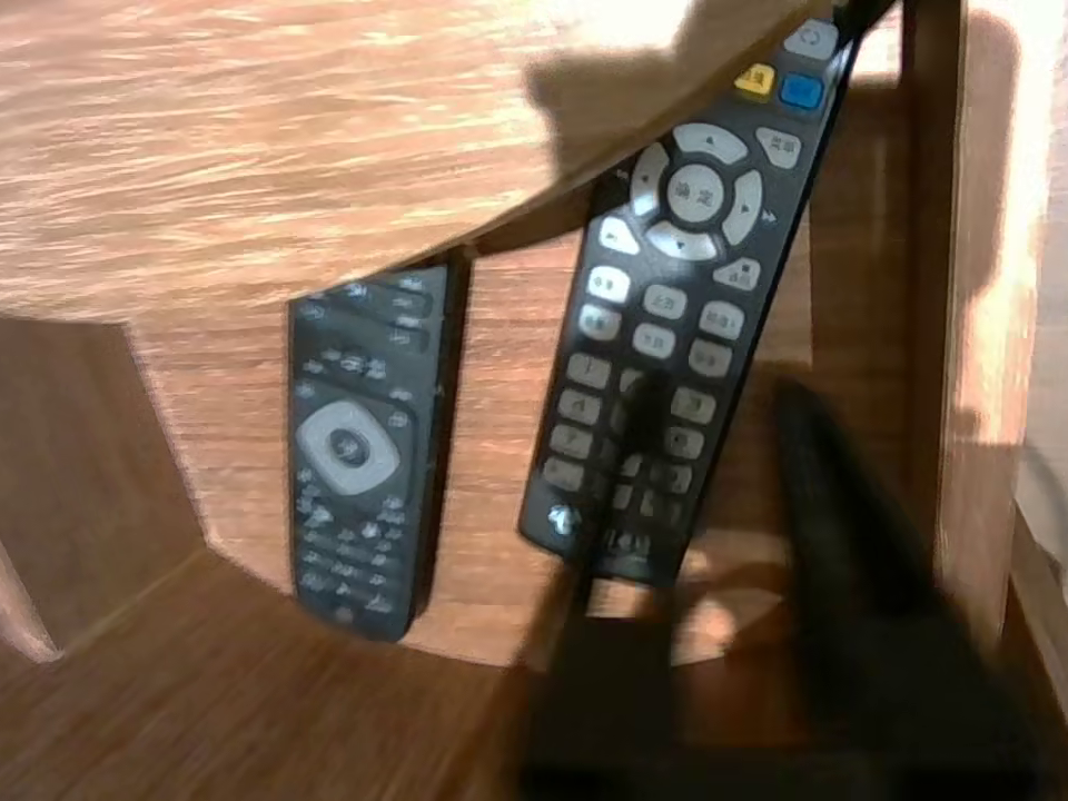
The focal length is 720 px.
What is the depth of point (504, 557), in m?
0.24
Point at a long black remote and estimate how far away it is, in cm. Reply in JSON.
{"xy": [375, 329], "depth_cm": 19.8}
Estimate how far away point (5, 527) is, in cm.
20.9
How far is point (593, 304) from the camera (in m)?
0.19
